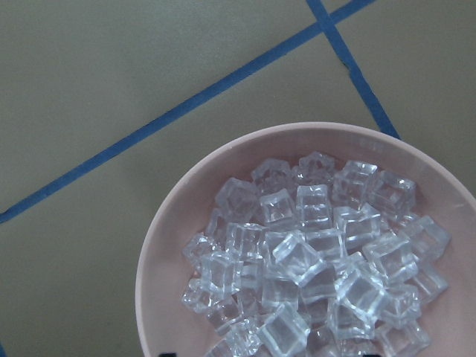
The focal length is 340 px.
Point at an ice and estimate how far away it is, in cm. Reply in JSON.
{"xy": [407, 341], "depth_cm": 22.5}
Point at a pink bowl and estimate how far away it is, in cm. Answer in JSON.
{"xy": [169, 327], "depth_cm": 22.2}
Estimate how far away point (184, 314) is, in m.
0.241
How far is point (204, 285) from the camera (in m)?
0.238
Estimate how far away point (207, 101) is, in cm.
29.6
